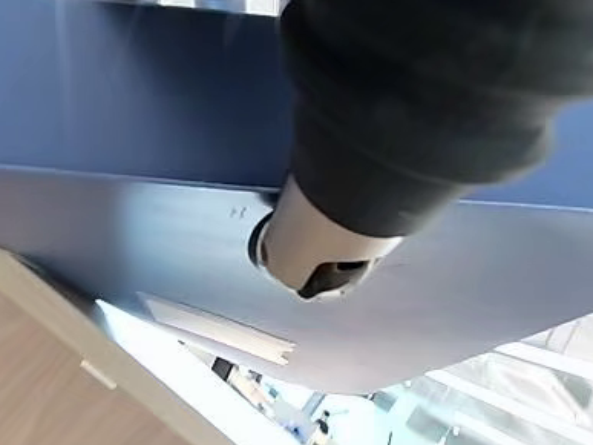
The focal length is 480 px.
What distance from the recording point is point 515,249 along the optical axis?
138 mm

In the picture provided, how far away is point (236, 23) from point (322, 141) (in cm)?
5.7

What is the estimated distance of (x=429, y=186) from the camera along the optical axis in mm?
74

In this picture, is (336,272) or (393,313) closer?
(336,272)

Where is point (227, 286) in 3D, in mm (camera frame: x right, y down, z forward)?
(-26, 24, 183)

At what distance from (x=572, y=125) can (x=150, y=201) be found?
0.338ft

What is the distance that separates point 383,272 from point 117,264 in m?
0.100

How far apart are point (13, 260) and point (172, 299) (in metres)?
0.069

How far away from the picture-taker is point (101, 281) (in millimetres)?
212

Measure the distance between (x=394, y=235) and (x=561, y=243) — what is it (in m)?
0.070

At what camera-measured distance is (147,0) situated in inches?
4.81

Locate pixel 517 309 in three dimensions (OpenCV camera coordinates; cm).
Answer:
(8.0, 3.1, 18.4)

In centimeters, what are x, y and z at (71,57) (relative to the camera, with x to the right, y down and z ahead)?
(-5.6, -4.1, 11.4)

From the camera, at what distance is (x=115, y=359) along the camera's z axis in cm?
28.1

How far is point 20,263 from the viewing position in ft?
0.630

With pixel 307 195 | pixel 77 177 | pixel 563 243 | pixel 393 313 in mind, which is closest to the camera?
pixel 307 195

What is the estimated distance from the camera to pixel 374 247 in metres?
0.091

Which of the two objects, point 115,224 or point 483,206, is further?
point 115,224

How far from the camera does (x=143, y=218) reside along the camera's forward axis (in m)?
0.133

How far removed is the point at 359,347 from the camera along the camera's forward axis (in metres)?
0.259

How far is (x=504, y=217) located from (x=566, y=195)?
0.014 meters

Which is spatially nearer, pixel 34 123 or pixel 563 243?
pixel 34 123

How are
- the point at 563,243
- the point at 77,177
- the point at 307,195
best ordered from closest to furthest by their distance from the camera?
1. the point at 307,195
2. the point at 77,177
3. the point at 563,243
